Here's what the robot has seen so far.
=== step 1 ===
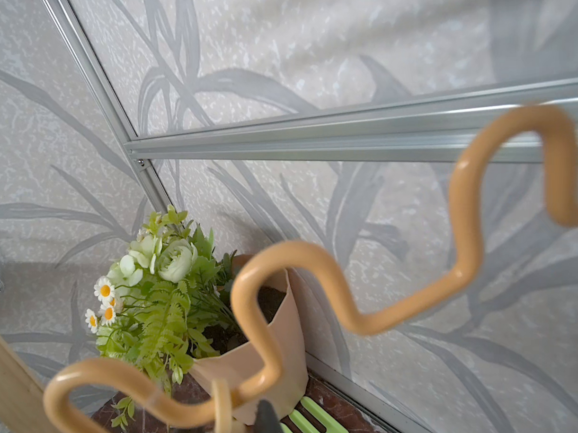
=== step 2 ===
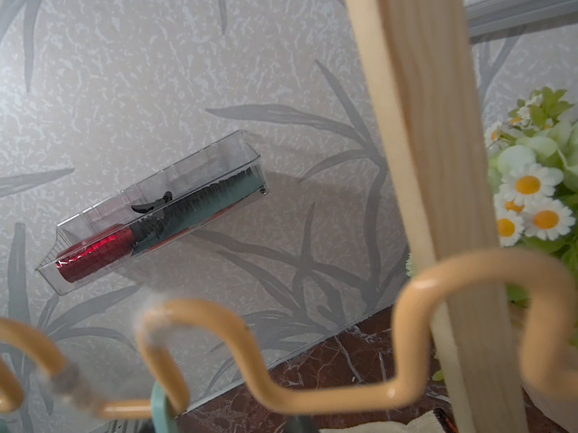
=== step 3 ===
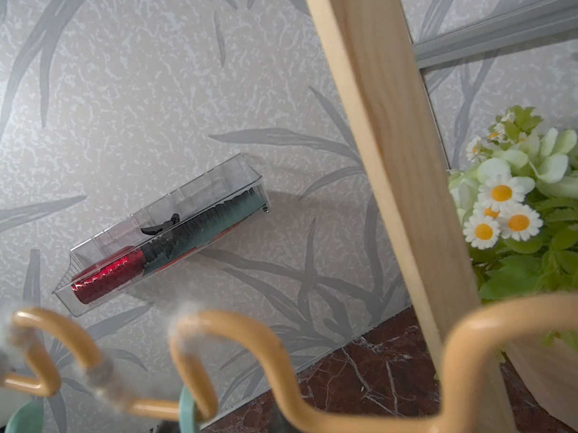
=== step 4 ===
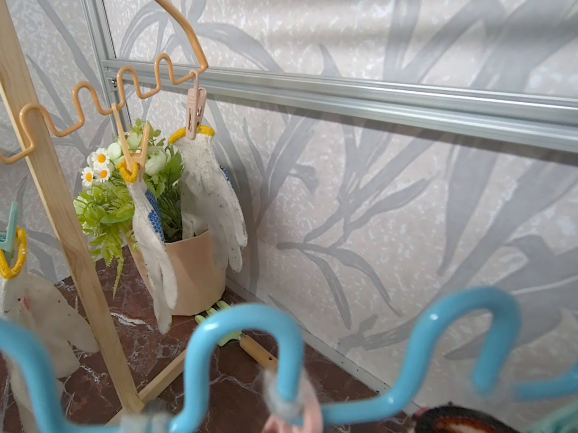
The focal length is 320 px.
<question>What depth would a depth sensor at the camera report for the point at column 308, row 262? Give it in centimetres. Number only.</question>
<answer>54.4</answer>
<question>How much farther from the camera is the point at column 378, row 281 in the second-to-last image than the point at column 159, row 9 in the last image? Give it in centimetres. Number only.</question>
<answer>18.7</answer>
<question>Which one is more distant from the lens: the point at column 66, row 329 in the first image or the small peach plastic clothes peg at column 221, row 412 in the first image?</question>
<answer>point at column 66, row 329 in the first image</answer>
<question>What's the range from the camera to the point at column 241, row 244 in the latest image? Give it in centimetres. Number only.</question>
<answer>44.4</answer>
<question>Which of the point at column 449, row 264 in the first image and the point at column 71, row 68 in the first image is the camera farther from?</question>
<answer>point at column 71, row 68 in the first image</answer>
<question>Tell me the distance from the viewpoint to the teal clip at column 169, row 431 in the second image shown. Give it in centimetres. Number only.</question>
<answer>7.5</answer>
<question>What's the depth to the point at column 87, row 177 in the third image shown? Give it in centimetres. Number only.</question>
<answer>49.1</answer>
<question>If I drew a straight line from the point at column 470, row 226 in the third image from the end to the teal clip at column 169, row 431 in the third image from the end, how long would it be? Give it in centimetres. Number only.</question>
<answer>10.3</answer>
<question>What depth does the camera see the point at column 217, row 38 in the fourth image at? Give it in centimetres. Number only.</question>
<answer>47.6</answer>
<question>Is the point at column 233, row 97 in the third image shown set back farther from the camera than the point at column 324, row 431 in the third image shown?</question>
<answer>yes</answer>
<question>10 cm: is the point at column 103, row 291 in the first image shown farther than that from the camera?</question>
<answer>yes</answer>
